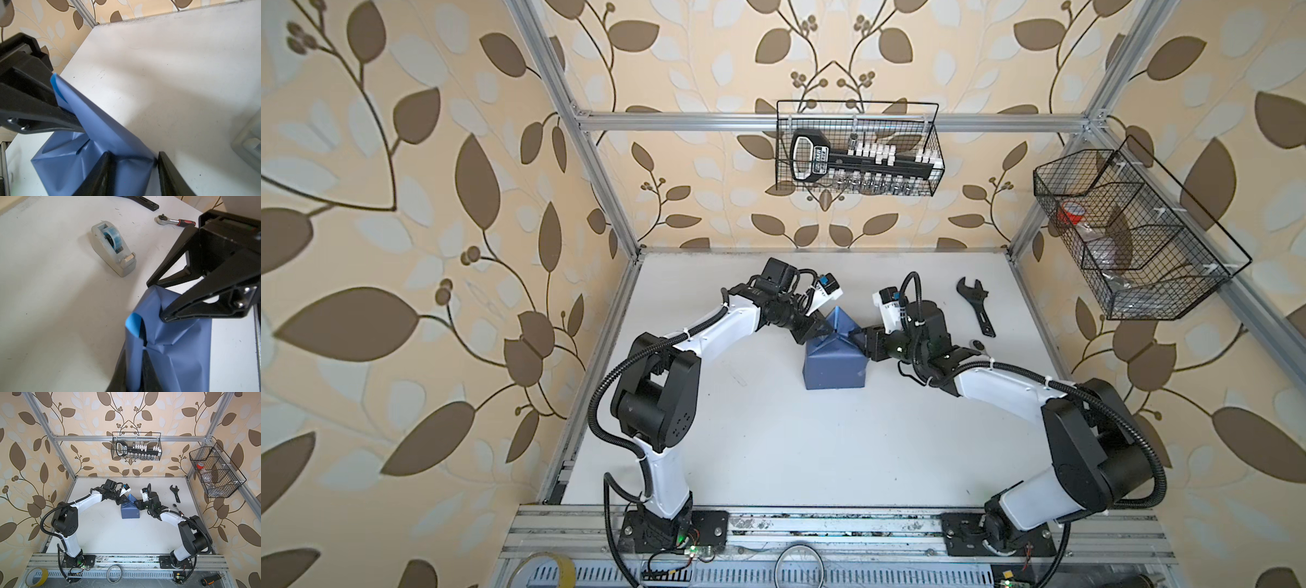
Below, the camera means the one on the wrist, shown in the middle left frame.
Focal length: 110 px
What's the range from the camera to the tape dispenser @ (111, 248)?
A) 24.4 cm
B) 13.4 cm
A
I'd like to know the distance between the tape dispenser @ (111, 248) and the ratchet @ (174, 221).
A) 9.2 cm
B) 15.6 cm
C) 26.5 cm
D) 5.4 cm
C
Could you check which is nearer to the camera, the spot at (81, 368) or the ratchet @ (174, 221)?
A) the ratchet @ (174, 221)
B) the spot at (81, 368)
B
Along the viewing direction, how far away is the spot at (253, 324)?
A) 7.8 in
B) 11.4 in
B
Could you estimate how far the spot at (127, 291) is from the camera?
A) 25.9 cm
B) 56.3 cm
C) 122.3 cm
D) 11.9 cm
A
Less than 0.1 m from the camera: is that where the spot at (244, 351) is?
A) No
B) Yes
A
